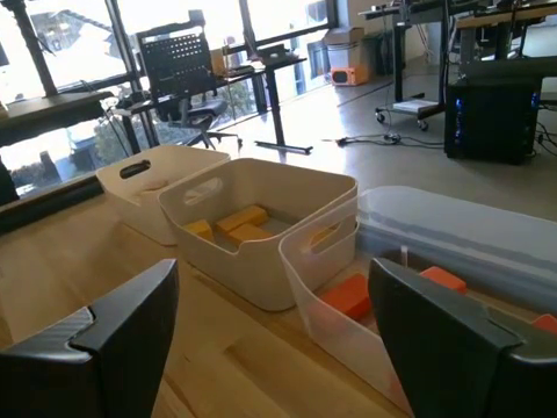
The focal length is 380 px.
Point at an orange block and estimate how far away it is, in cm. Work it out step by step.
Position in the image: (346, 296)
Opposite edges: (341, 284), (360, 317)
Apparent size = √((360 - 341)² + (317 - 284)²) = 38 px
Actual size ≈ 3.1 cm
Depth = focal length · actual size / apparent size = 380 · 3.1 / 38 = 31.0 cm
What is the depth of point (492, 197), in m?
2.050
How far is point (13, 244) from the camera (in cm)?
60.2
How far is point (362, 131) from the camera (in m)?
3.519
